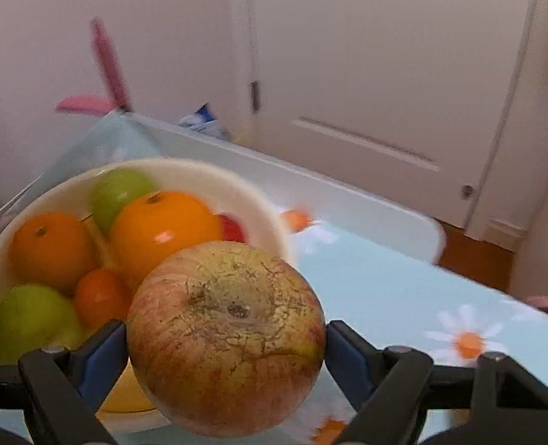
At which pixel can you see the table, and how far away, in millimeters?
[423,286], 271 millimeters

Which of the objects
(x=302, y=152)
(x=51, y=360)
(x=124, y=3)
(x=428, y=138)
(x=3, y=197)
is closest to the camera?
(x=51, y=360)

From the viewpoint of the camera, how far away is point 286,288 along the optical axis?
0.424 feet

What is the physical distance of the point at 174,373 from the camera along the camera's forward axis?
0.11 meters

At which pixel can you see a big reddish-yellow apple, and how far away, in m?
(225, 338), 0.113 m

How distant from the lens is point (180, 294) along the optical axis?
0.12 m

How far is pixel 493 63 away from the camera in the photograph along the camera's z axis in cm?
93.0

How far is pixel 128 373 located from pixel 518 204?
4.061ft

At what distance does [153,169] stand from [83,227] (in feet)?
0.25

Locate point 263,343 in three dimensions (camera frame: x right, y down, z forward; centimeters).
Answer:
(-0.2, 3.2, 11.4)

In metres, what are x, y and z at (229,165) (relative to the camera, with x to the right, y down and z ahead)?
(-0.032, -0.042, 0.316)

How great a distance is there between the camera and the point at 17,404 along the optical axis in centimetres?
7.4

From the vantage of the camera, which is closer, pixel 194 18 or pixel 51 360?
pixel 51 360

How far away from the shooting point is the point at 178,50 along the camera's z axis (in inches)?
41.94

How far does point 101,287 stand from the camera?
0.726 ft

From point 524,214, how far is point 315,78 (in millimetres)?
748

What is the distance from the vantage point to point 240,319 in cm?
11.8

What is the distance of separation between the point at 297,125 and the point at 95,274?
48.12 inches

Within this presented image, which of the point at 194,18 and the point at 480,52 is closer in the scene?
the point at 480,52
